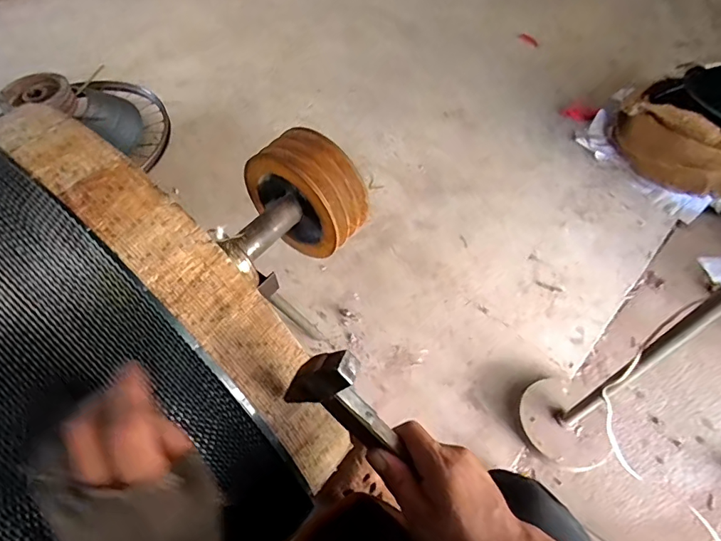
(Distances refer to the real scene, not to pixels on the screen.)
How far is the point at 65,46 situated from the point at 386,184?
1560 mm

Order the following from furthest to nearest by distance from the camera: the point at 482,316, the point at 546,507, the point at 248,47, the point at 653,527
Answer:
the point at 248,47 > the point at 482,316 > the point at 653,527 > the point at 546,507

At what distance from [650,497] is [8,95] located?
1748 millimetres

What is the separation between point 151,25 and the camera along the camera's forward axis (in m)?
1.922

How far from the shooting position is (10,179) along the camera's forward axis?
0.341 m

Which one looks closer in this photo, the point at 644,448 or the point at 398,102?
the point at 644,448

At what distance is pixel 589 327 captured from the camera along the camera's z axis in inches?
41.86

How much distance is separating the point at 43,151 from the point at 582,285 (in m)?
1.099

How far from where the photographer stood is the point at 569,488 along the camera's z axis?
884 mm

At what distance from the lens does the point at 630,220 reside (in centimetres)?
123.4

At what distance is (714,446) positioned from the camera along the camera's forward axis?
3.064 ft

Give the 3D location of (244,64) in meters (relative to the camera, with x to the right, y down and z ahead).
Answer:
(-0.451, -0.795, 1.764)

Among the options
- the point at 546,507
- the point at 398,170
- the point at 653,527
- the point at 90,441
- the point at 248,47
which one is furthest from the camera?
the point at 248,47

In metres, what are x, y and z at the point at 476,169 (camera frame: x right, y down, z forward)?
(0.322, -0.285, 1.363)

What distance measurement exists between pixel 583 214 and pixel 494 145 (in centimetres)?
31.7

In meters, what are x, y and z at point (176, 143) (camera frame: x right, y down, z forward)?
(-0.605, -0.416, 1.473)

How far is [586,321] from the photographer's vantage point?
3.544 ft

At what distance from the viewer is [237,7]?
2058mm

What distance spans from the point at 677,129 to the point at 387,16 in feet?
3.797

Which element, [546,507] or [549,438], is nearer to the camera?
[546,507]

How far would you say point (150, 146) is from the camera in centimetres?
140.5

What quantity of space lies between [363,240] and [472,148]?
45.8 cm
